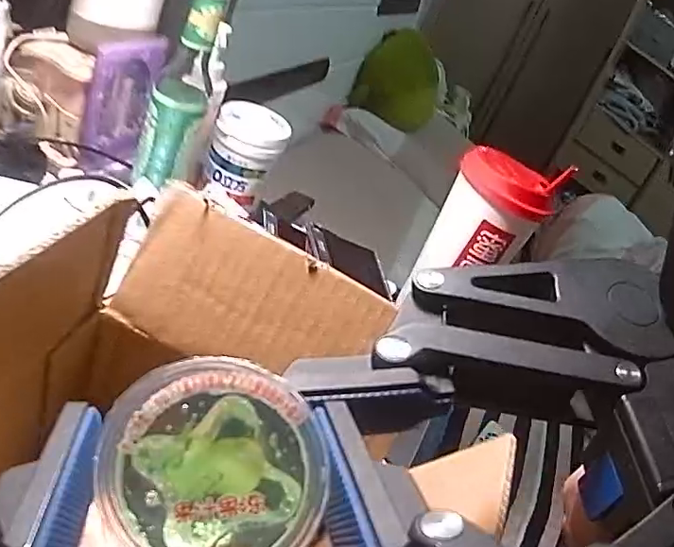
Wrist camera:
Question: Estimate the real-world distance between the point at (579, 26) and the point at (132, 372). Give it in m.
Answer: 2.731

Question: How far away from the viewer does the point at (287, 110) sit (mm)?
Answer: 1079

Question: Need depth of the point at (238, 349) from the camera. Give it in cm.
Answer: 25.9

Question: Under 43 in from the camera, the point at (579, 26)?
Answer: no

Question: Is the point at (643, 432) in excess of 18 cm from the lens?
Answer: no

